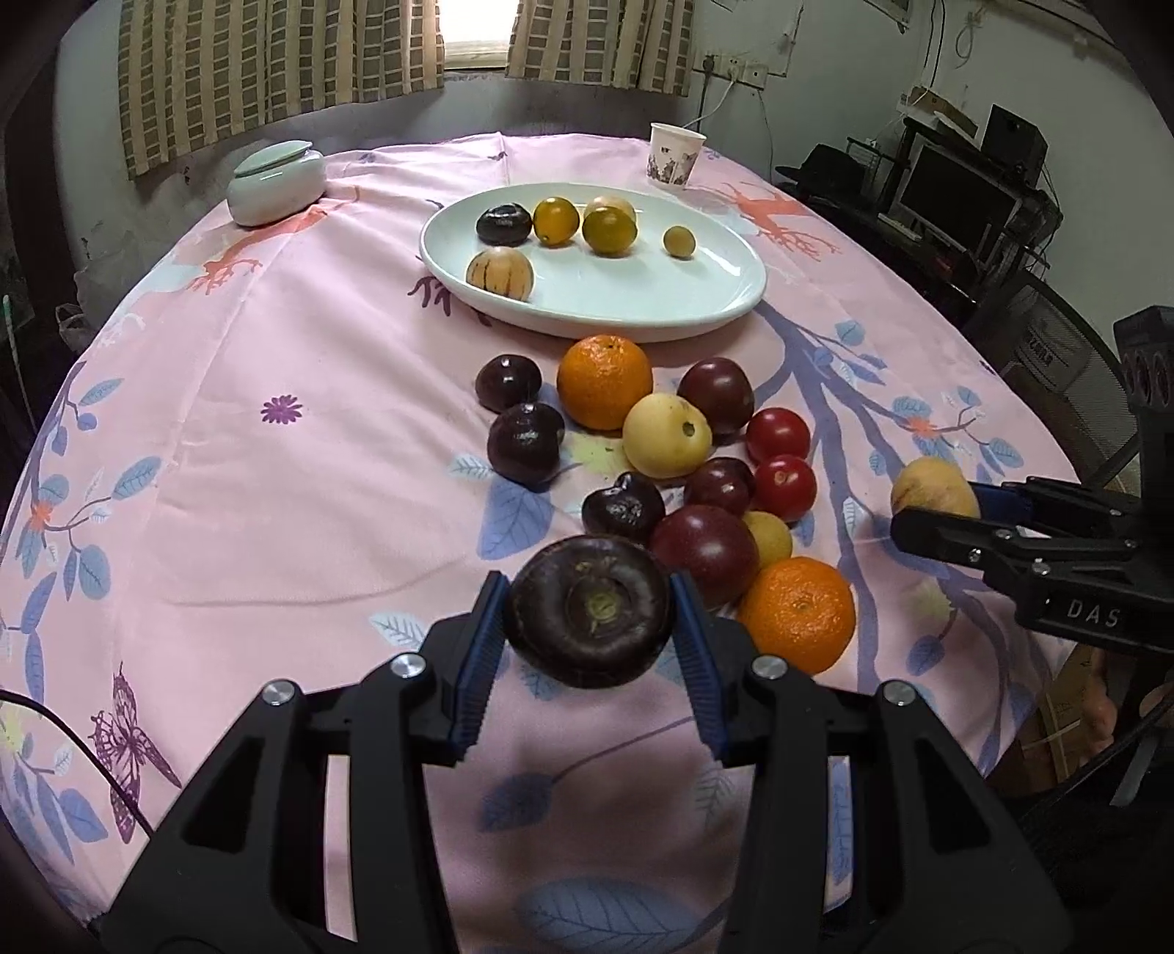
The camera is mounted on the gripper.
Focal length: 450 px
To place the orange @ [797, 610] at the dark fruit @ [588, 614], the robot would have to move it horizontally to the left in the image.
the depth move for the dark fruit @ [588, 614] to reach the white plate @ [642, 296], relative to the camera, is farther
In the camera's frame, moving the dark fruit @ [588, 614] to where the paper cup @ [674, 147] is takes 108mm to the right, 430mm up and 343mm forward.
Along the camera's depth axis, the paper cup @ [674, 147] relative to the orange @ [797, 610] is farther.
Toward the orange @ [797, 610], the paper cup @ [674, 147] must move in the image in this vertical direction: down.
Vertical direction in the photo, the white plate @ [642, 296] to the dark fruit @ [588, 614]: down.
